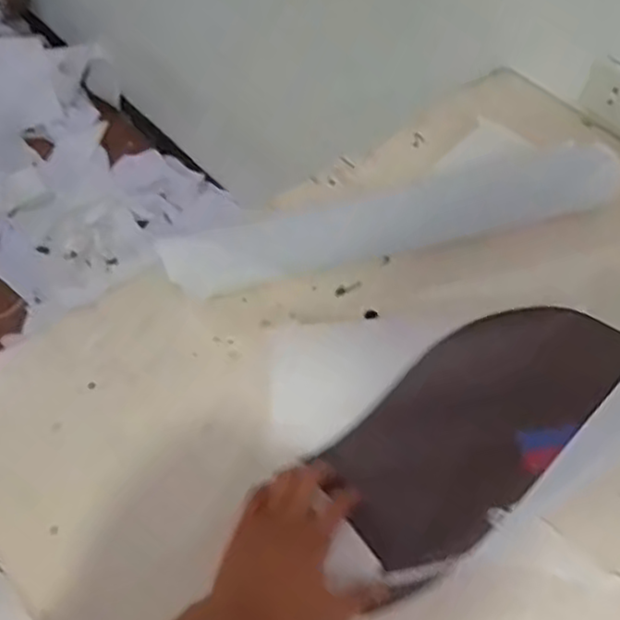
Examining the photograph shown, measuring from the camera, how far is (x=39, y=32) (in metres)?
2.248

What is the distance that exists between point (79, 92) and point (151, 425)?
172.6cm

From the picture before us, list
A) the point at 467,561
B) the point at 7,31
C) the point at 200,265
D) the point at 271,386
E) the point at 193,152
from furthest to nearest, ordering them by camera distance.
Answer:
the point at 7,31
the point at 193,152
the point at 200,265
the point at 271,386
the point at 467,561

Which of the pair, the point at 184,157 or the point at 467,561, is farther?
the point at 184,157

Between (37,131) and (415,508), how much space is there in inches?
66.88

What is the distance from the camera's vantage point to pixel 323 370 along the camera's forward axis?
663 mm

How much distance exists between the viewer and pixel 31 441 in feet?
2.015

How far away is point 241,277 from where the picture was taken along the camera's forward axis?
28.31 inches

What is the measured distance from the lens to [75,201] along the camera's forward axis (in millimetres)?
1918

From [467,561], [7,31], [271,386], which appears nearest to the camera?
[467,561]

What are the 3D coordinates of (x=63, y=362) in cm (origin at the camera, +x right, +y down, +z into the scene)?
(-22.5, 4.8, 66.3)

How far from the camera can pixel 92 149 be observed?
200.6 centimetres

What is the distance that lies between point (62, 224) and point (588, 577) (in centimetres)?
162.9

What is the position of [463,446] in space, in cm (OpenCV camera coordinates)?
(12.8, 11.4, 61.0)

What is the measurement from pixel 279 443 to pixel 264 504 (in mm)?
85

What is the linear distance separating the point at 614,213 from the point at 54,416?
60.9cm

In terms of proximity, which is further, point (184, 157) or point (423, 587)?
point (184, 157)

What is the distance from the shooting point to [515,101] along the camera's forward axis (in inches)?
35.28

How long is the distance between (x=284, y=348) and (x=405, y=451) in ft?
0.455

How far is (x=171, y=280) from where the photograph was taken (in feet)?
2.313

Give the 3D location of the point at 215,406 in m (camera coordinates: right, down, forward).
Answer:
(-0.082, 0.084, 0.634)

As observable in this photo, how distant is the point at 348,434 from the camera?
0.634m

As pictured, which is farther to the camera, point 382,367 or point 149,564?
point 382,367
